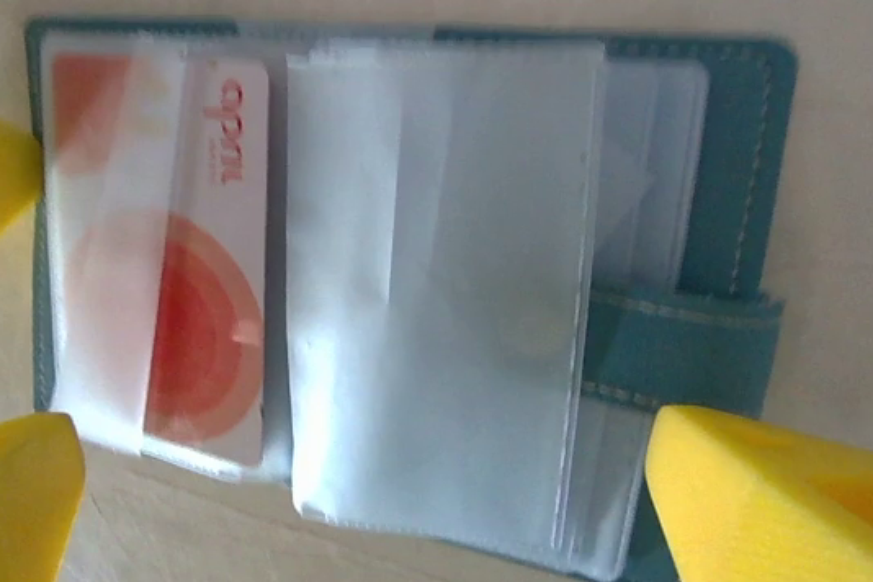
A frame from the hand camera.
> Which is closest to the pincers, the red card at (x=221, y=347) or the sleeve?
the red card
> In this wrist-cam shot, is the open card holder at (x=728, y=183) on the left or the right side of the fingers?
right
> Report the distance the open card holder lies ahead of the fingertips along the gripper's heading.
around 1.2 inches
